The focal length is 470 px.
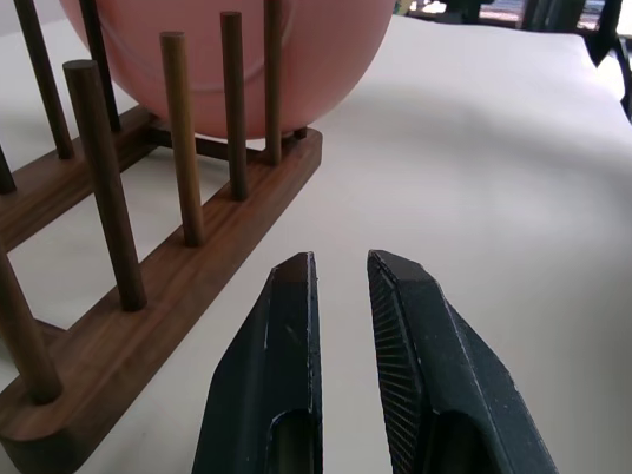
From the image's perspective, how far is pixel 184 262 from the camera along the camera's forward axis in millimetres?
188

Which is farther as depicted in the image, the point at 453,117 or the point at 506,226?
the point at 453,117

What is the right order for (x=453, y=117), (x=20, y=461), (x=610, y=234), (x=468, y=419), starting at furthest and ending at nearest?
(x=453, y=117), (x=610, y=234), (x=20, y=461), (x=468, y=419)

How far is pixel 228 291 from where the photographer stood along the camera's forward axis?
8.14 inches

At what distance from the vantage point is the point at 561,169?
312mm

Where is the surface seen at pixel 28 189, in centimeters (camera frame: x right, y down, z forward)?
(-14.7, -2.4, 23.0)

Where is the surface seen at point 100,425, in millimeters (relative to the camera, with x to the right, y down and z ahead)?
(-66, 58, 141)

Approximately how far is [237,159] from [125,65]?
10.8 cm

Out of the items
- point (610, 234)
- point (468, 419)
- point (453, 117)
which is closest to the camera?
point (468, 419)

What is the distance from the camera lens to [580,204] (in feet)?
0.916

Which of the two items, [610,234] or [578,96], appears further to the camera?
[578,96]

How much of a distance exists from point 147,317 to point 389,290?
112 mm

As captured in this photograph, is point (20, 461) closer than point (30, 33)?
Yes

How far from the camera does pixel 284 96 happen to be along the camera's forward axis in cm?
24.4

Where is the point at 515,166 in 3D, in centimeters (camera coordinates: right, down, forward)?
(13.3, -4.7, 31.2)

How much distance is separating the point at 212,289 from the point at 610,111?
1.211ft

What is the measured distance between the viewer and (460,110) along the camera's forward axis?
38.2 cm

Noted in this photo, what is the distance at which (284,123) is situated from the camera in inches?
10.16

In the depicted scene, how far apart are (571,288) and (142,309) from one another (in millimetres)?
190

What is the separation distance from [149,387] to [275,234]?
4.07 inches

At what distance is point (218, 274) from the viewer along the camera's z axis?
0.199m

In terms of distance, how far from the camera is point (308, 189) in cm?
28.0

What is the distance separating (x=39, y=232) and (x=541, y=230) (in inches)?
10.47
